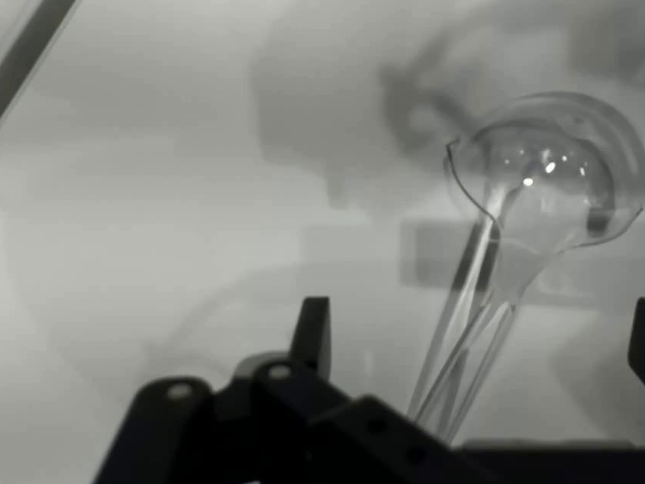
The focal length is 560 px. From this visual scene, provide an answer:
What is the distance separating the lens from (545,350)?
21.1 cm

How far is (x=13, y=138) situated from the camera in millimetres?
240

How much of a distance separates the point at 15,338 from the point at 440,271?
20.2 cm

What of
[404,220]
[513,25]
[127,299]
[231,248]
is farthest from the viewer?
[127,299]

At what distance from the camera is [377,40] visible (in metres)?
0.191

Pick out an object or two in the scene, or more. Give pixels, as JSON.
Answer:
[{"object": "clear spoon", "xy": [545, 187]}]

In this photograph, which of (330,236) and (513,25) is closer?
(513,25)

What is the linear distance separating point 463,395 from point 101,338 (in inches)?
6.44

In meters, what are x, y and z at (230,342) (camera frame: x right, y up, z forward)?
(-0.039, -0.044, 0.246)

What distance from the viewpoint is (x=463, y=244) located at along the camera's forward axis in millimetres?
205

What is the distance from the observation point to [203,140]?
8.62 inches

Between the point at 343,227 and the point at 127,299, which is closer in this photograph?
the point at 343,227

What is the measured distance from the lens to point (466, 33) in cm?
18.3

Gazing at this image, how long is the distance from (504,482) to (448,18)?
152 millimetres

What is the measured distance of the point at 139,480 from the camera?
0.088 metres

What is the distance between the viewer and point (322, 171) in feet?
0.691

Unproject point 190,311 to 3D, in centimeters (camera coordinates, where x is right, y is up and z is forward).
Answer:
(-5.6, -3.0, 24.6)

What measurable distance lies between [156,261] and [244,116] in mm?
75
